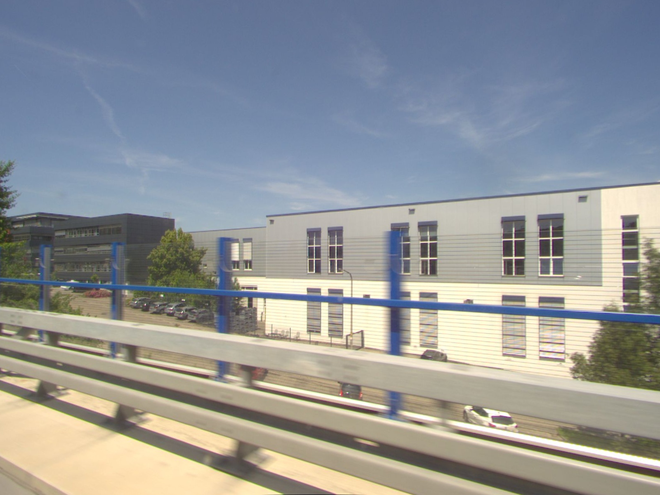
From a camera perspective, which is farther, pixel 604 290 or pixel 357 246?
pixel 357 246

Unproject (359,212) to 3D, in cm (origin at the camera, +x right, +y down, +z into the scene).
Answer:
(333, -386, 4650)

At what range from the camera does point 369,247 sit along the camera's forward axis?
45678 mm

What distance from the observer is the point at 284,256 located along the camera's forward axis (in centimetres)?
5167

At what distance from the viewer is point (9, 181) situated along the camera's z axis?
78.8 feet

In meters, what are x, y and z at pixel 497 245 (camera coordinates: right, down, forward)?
(15.73, -0.18, 38.95)

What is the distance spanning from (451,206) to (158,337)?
32.8 metres

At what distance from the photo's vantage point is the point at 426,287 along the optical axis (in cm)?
4222

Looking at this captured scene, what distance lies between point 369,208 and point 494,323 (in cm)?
1723

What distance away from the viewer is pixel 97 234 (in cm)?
7510

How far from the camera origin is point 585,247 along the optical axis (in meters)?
35.4

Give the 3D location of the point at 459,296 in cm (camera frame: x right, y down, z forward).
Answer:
(1275, 464, 4047)

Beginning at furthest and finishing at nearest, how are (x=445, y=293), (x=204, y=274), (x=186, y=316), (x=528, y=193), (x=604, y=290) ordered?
(x=204, y=274)
(x=186, y=316)
(x=445, y=293)
(x=528, y=193)
(x=604, y=290)

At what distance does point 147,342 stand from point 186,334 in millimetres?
5616

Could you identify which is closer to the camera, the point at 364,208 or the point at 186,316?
the point at 364,208

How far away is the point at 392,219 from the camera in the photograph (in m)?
44.4

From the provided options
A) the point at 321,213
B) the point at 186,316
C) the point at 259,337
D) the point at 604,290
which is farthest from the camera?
the point at 186,316

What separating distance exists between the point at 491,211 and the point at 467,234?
294 cm

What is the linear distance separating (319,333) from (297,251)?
10.2m

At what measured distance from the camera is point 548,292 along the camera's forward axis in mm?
36651

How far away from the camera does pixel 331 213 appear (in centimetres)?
4840

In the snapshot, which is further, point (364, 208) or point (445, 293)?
point (364, 208)

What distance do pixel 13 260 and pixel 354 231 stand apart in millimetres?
32454
